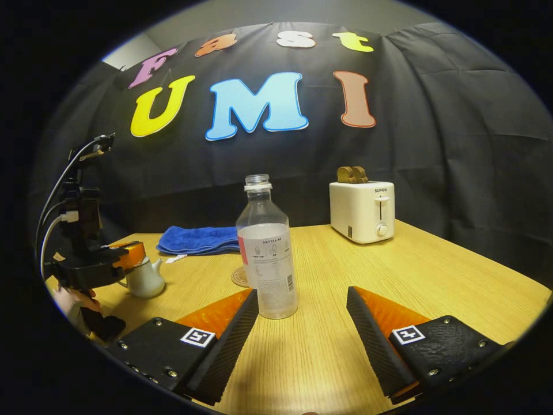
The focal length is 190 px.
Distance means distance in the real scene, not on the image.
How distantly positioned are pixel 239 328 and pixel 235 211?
0.557 m

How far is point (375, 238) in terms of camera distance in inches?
15.12

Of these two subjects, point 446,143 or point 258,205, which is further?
point 446,143

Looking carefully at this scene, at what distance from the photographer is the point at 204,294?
0.817 ft

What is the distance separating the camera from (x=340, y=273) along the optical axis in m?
0.283

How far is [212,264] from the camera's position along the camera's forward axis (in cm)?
37.0

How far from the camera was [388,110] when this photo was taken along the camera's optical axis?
0.538 meters

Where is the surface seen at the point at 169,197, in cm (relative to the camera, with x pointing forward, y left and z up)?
(63.5, 42.3, 4.6)

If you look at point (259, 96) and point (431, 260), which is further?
point (259, 96)

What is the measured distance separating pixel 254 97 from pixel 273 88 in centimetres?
8.3

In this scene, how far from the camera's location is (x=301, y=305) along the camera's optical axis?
21.2 cm

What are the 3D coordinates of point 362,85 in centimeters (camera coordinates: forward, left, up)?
(53.2, -32.3, 57.0)

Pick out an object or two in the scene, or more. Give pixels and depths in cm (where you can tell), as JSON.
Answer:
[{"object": "uncapped water bottle", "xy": [267, 247]}, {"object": "teapot", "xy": [146, 279]}, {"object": "pale wooden table", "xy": [450, 270], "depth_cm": 19.3}]

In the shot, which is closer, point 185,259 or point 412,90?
point 185,259

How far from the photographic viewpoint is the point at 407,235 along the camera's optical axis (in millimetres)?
405

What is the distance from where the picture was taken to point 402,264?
26.5 cm

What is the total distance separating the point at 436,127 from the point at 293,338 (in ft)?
3.007

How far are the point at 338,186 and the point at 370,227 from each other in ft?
0.540
